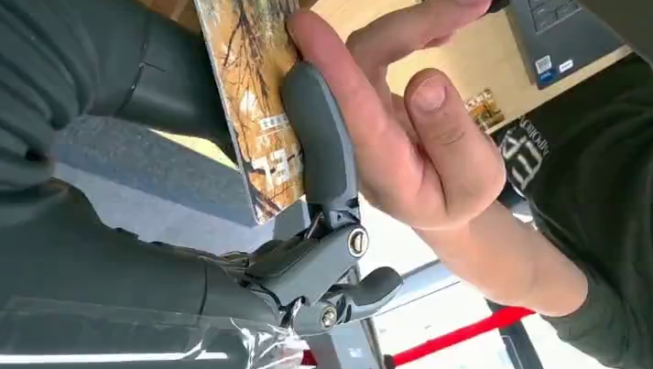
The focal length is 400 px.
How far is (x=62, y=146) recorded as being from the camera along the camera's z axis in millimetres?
1359

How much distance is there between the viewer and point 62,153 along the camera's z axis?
4.558ft

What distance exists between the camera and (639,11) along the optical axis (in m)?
0.186

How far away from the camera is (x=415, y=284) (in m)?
3.212

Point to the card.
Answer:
(250, 72)

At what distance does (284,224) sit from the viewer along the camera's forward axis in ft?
4.678
